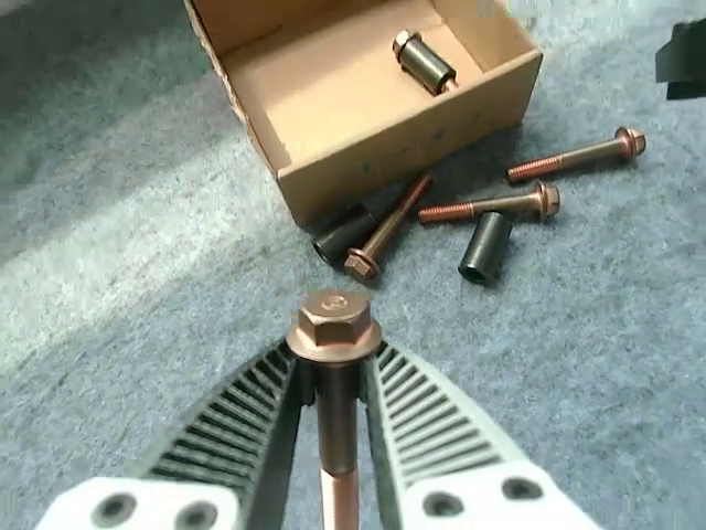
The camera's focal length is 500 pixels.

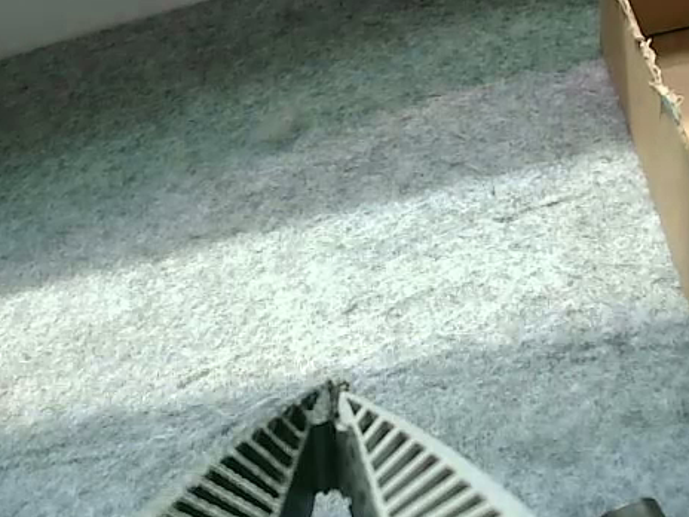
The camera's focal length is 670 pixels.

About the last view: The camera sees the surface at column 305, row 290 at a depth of 10.0 inches.
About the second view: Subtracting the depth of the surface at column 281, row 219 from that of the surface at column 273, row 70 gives 3.0 inches.
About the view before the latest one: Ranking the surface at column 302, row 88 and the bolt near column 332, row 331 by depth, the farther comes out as the surface at column 302, row 88.
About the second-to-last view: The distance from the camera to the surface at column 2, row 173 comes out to 13.2 inches.
